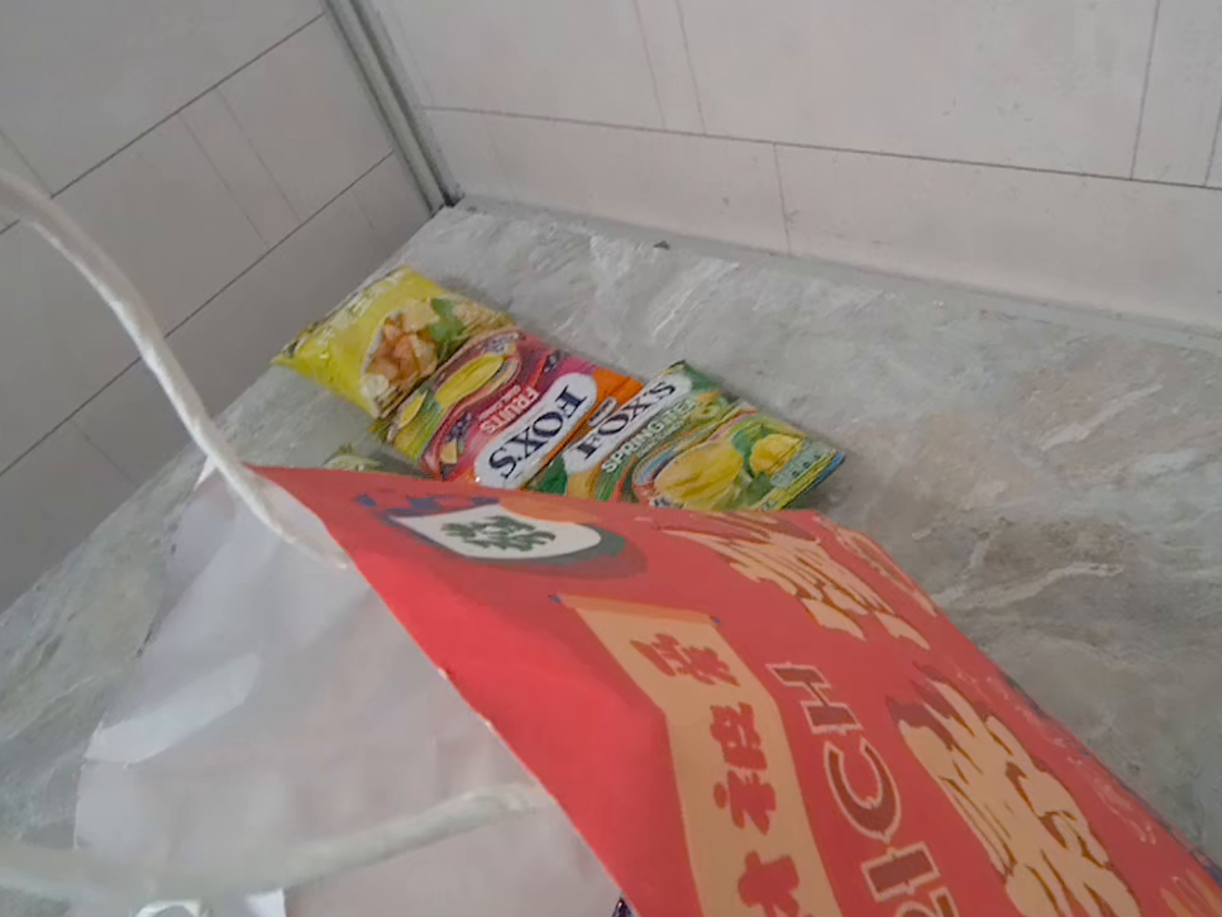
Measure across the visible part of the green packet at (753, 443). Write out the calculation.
Real span ≈ 15.6 cm
Edges: (592, 425), (842, 454)
Span in the image = √((842 − 592)² + (454 − 425)²) = 252 px
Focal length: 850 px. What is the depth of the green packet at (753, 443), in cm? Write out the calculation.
Distance from the camera = focal length × real span ÷ span in the image = 850 × 15.6 ÷ 252 = 52.6 cm
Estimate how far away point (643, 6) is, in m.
0.593
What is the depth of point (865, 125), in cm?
55.8
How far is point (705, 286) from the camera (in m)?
0.651
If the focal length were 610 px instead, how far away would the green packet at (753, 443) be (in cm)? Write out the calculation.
Distance from the camera = focal length × real span ÷ span in the image = 610 × 15.6 ÷ 252 = 37.8 cm
